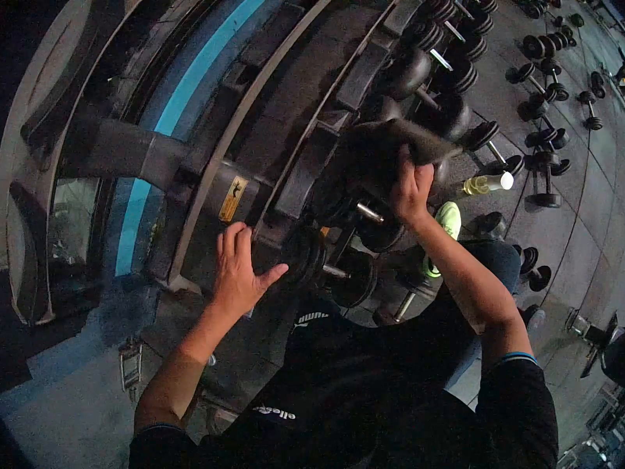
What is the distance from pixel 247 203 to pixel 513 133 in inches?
47.19

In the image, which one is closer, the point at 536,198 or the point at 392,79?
the point at 392,79

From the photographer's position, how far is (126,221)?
0.815 meters

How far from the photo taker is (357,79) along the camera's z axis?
34.9cm

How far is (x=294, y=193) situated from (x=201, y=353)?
29.9 centimetres

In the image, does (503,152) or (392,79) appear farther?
(503,152)

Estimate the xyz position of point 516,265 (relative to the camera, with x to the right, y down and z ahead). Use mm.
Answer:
(848, 124, 733)

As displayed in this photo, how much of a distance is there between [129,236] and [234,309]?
35.37 inches

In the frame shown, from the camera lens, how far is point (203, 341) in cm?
32.7

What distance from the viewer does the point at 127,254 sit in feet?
2.948

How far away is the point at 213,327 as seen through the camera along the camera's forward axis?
1.102 ft

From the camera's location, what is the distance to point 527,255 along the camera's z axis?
0.717 m

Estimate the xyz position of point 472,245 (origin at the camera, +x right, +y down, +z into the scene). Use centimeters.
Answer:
(62.7, 4.2, 80.1)

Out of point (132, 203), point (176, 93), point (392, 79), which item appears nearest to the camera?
point (392, 79)

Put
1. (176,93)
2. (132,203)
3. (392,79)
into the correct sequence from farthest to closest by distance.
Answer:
(132,203) → (176,93) → (392,79)

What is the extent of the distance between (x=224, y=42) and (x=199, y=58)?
14.4cm

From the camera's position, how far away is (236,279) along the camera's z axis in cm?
35.4

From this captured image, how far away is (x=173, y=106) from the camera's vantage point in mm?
746

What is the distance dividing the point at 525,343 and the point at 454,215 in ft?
2.134

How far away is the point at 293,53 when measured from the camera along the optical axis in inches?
19.89

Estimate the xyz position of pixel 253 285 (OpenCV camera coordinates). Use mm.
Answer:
(-92, 78, 362)

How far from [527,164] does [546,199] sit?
21.9 centimetres
